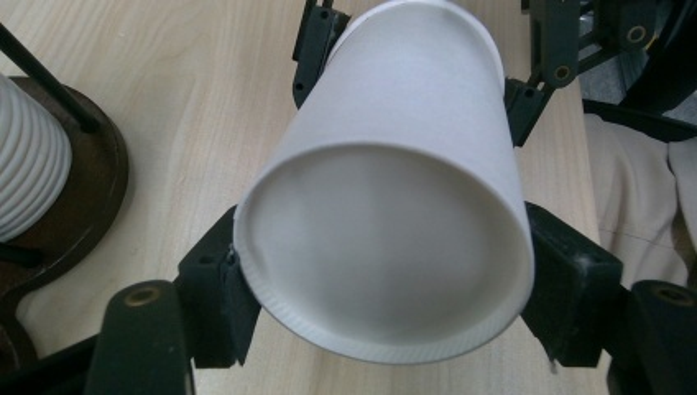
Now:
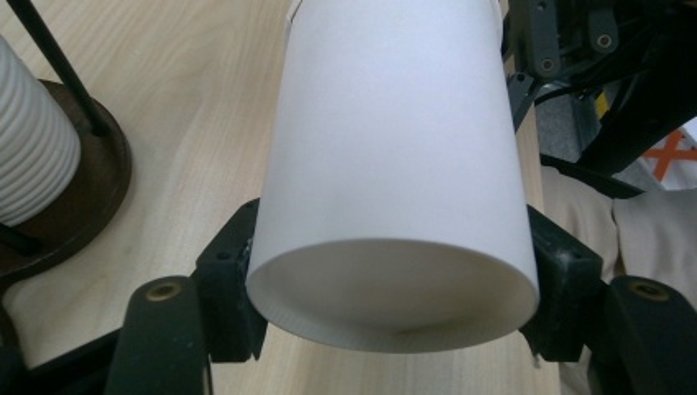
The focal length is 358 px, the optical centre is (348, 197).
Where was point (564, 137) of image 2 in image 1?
[605, 75]
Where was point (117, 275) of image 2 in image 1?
[126, 279]
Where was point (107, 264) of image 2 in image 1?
[115, 267]
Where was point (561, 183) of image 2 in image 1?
[605, 132]
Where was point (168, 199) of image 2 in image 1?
[170, 194]
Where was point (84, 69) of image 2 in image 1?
[68, 60]
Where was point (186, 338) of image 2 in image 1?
on the gripper
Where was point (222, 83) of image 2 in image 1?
[215, 58]
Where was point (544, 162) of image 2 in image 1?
[586, 108]
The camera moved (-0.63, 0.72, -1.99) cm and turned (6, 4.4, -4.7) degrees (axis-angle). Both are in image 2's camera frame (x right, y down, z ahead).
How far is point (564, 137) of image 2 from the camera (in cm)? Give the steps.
Match in image 1: (605, 75)
Lens distortion: small
Corrected for the turn = (605, 75) rotated by (-6, -4.4, 4.7) degrees = (566, 139)
Shift in x = 566 - 564 = 2 px, too small to triangulate
Estimated depth ≈ 122.8 cm
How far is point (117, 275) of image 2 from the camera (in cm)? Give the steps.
Match in image 1: (126, 279)
Lens distortion: small
Corrected for the turn = (126, 279) rotated by (-6, -4.4, 4.7) degrees = (71, 304)
Shift in x = 71 - 117 = -46 px
Pixels from centre = 71 - 348 = -277 px
Depth = (focal length * move right - pixels from centre * move ahead) / shift = (358 * (-0.63) - (-277) * (-1.99)) / (-46) = (-225.54 - 551.23) / (-46) = -776.77 / (-46) = 16.9 cm
